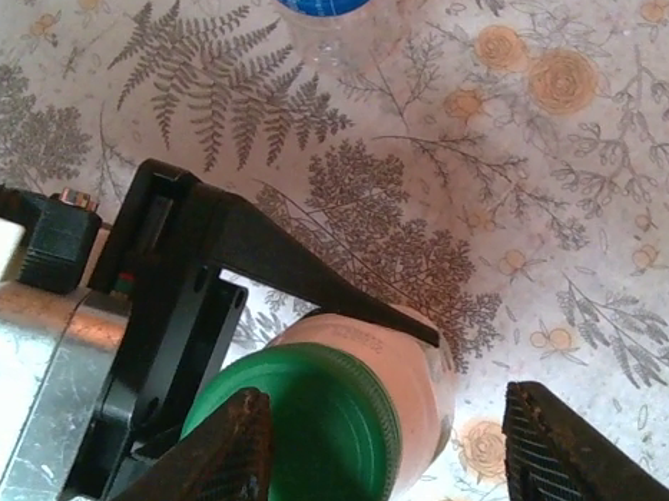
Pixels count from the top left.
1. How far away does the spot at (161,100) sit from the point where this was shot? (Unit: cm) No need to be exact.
34 cm
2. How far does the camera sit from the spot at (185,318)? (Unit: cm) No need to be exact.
17 cm
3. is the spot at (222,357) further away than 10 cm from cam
Yes
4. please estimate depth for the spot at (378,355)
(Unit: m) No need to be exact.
0.13 m
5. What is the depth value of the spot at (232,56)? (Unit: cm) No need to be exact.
34 cm
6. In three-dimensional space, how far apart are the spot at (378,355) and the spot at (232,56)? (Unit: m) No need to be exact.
0.26 m
